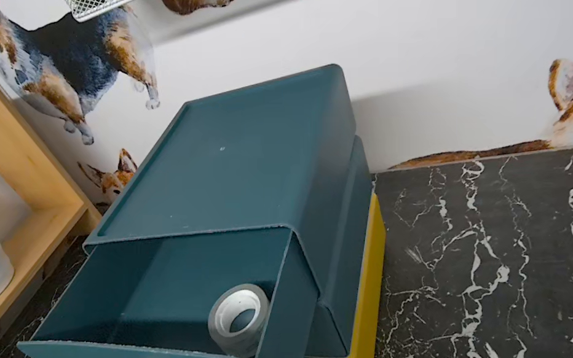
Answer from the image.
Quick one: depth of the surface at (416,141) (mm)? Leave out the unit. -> 608
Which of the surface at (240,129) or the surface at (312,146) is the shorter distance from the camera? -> surface at (312,146)
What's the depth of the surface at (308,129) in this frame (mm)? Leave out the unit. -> 336
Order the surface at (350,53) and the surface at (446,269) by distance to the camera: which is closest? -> surface at (446,269)
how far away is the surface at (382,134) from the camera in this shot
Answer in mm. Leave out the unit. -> 618
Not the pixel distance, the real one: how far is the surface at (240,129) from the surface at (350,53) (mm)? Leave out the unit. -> 253
